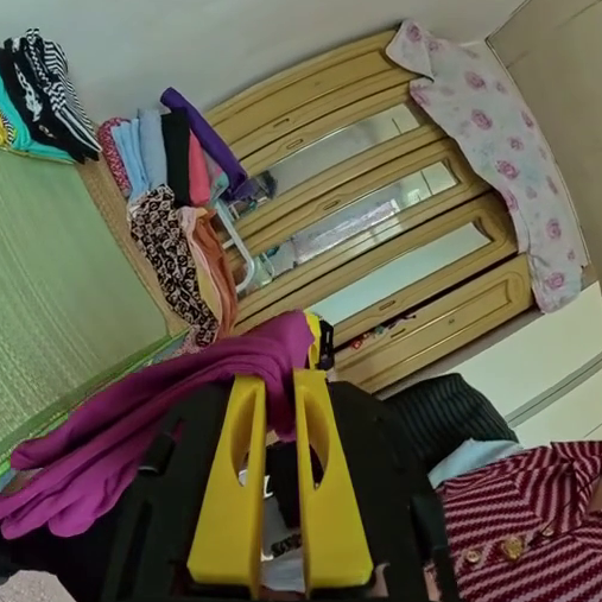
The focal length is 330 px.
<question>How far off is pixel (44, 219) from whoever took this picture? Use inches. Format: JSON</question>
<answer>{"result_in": 30.7}</answer>
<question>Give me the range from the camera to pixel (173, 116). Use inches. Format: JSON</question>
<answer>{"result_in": 62.7}</answer>
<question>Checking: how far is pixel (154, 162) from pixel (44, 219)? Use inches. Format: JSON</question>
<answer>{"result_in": 34.0}</answer>
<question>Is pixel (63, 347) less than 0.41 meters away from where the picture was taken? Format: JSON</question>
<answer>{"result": false}</answer>
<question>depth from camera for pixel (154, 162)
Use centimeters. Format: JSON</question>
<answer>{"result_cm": 152.1}</answer>
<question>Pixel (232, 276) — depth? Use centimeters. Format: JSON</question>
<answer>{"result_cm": 209.6}</answer>
